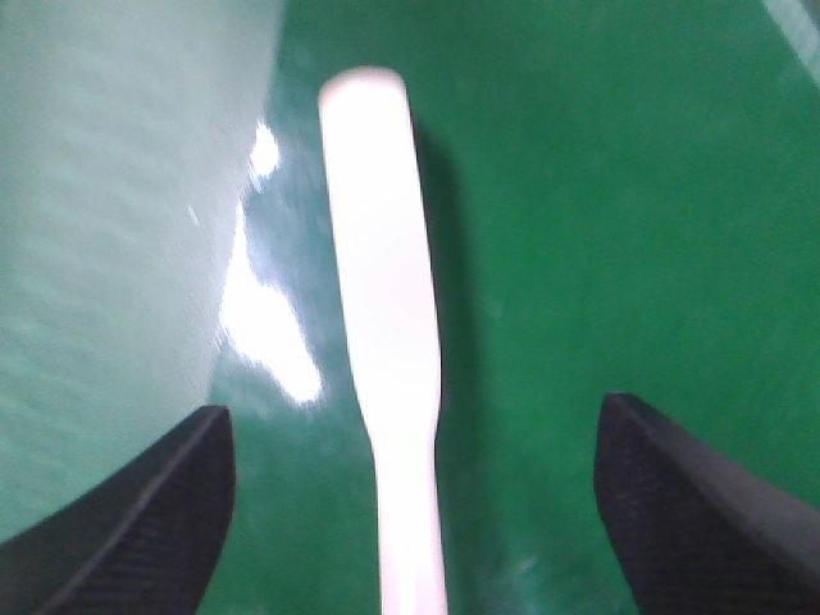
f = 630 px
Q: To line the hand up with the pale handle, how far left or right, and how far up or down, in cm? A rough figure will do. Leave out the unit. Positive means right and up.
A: (+0, -11)
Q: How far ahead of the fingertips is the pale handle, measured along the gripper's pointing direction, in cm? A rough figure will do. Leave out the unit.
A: 8
